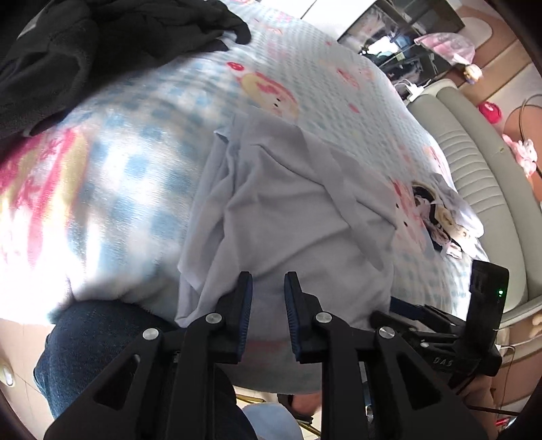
### Between the point at (273, 235) and the point at (442, 256), which is further from where the shot was taken? Return JSON.
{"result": "point at (442, 256)"}

### Could you check which is nearer to the camera, the point at (240, 128) or the point at (292, 49)? Return JSON.
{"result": "point at (240, 128)"}

### Distance from the point at (318, 238) to the point at (272, 232) (centimetres)? Roughly is fine. Return JSON.
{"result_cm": 3}

### What's the straight distance from the point at (240, 128) over to the point at (442, 256) (centimetres)? Roughly is fine. Return JSON.
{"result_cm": 52}

### Looking at this photo, what's the depth of the point at (318, 238) (centimetres)? Roughly is fine. Return JSON.
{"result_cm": 12}

